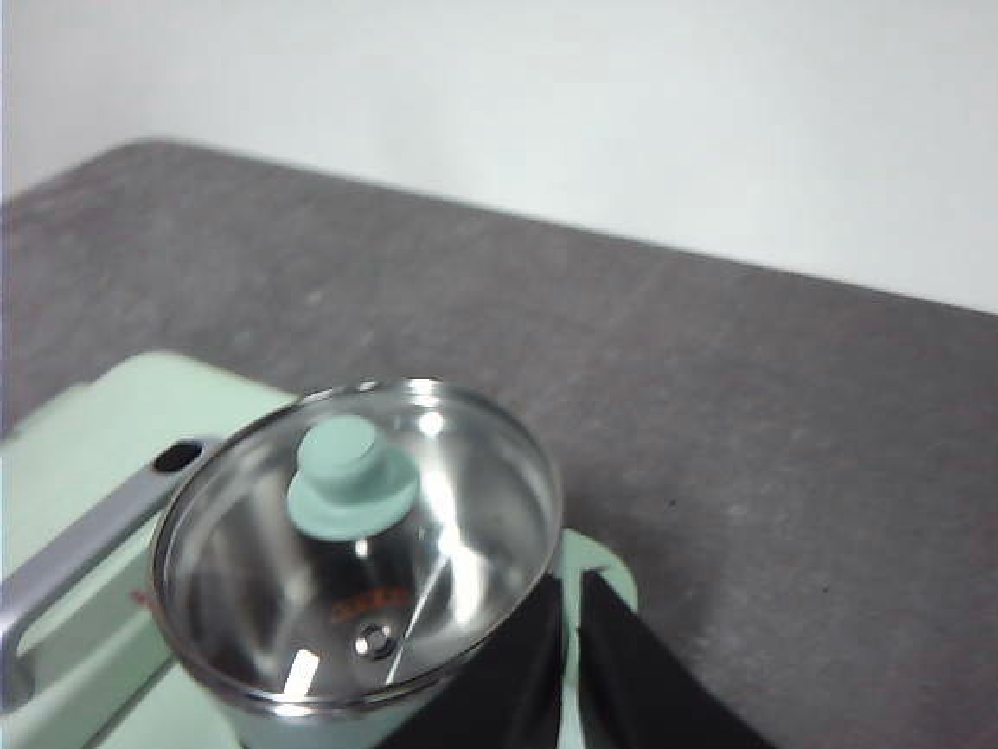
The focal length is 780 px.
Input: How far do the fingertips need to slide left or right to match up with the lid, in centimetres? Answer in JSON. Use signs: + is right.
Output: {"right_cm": -7.9}
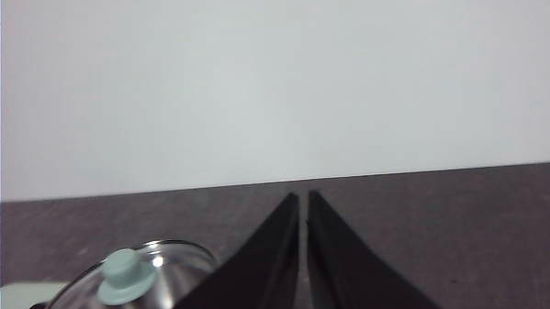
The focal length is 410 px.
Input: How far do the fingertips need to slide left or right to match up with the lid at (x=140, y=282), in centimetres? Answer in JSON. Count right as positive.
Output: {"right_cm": -13.7}
